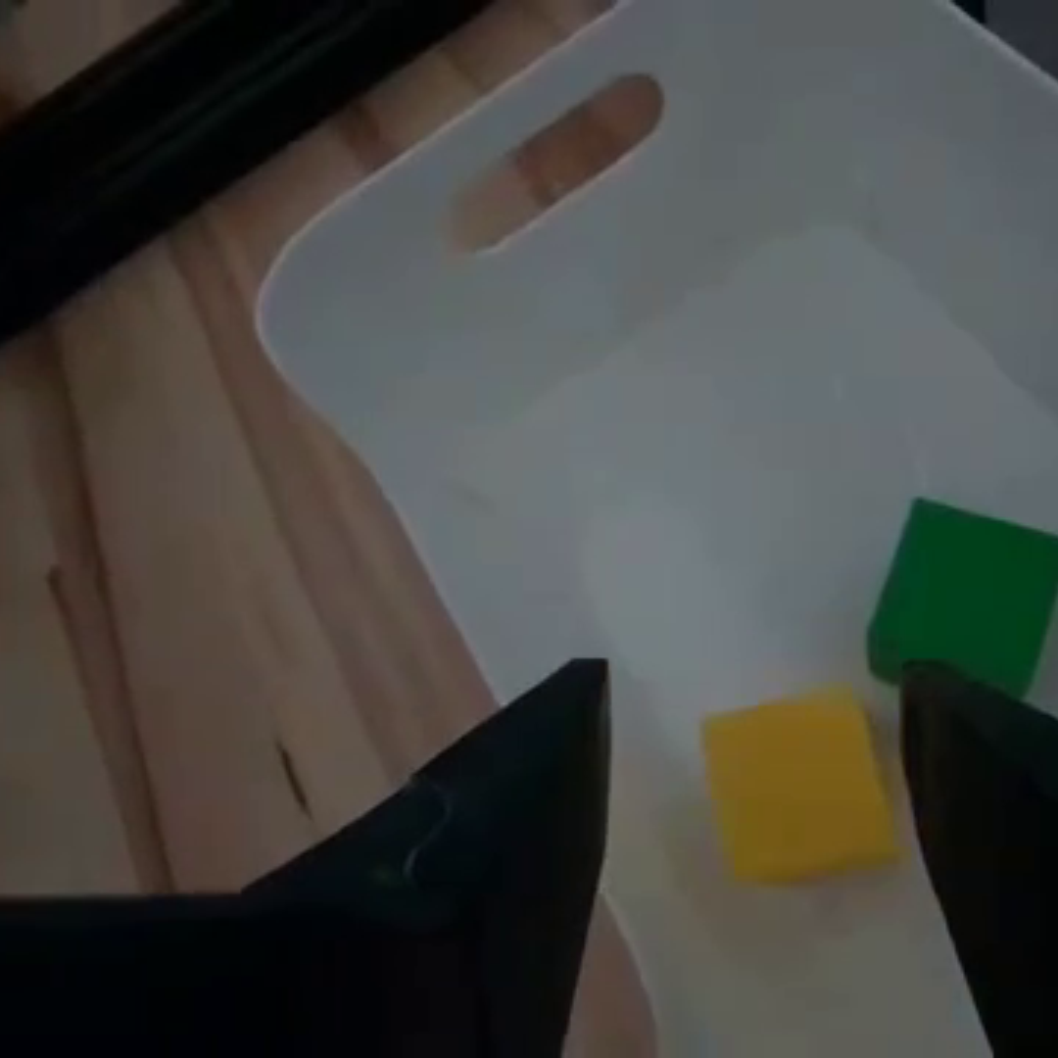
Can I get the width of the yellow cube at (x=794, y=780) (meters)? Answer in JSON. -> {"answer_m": 0.031}
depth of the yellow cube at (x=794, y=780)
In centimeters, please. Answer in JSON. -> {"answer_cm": 17.1}
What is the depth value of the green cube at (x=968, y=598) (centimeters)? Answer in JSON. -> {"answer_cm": 17.4}
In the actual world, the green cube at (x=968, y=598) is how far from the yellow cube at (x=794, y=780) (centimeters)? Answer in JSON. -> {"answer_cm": 4.6}
